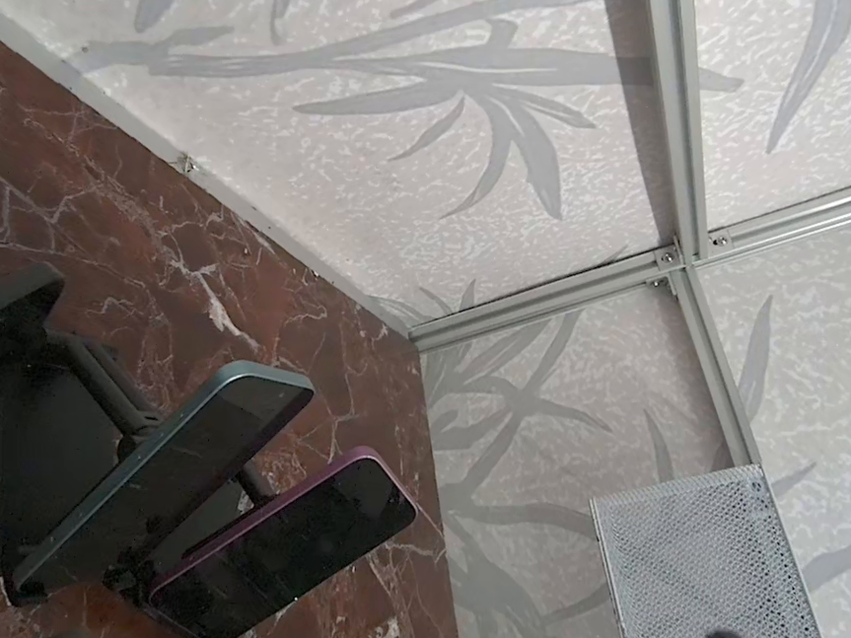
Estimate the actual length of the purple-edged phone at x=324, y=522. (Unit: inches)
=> Probably 5.8 in.
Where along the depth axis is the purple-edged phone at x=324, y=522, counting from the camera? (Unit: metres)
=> Estimated at 0.374 m.
